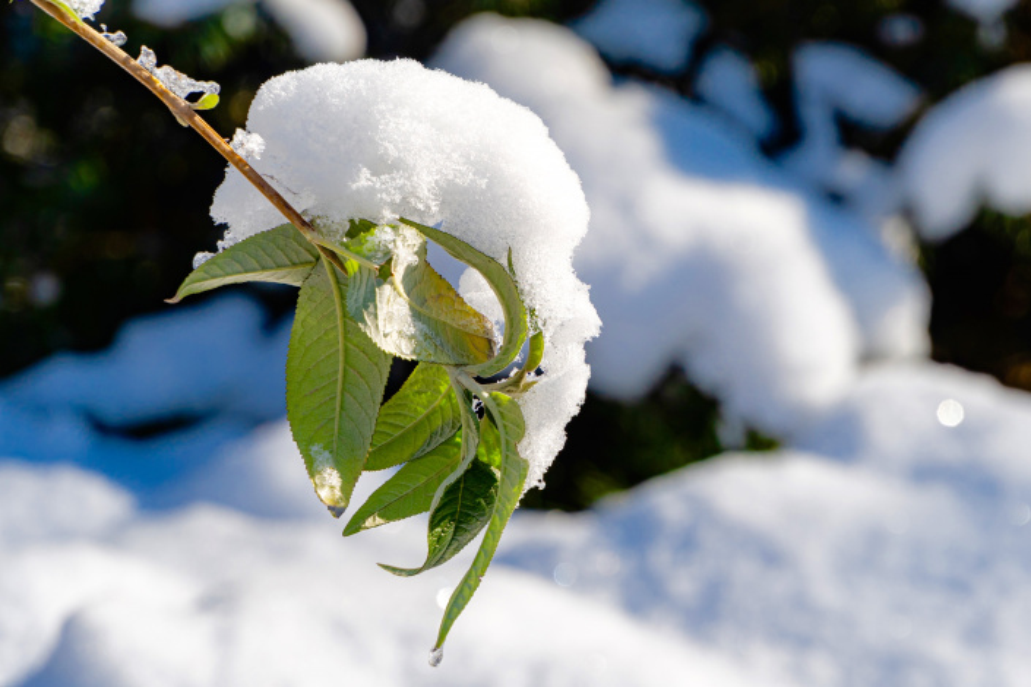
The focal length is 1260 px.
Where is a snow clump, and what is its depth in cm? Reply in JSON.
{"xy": [433, 183], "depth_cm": 32.8}
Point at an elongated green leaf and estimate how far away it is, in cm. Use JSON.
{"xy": [500, 505], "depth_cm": 29.6}
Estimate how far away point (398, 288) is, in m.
0.292
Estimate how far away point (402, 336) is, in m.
0.296
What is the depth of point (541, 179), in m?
0.350
